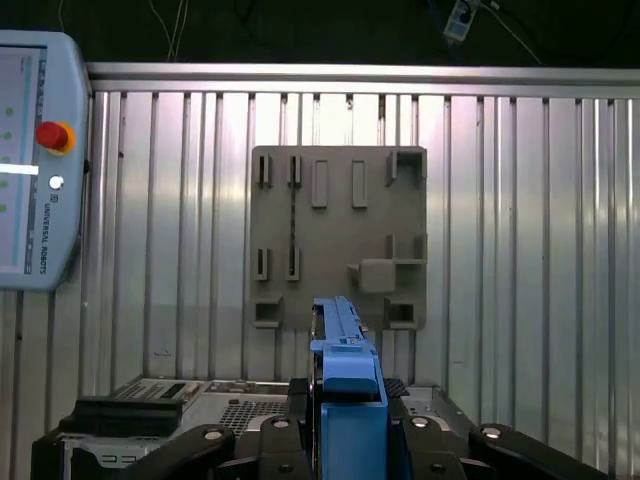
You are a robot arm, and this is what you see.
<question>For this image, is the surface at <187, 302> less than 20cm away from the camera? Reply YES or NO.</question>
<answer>NO</answer>
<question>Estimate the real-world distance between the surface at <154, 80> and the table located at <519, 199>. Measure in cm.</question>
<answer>It's about 47.1cm.</answer>
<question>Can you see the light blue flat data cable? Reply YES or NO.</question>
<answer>NO</answer>
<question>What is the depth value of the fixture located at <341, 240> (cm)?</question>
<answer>The camera is 47.0cm from the fixture located at <341, 240>.</answer>
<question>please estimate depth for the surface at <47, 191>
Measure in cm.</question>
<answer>Depth: 44.6cm.</answer>
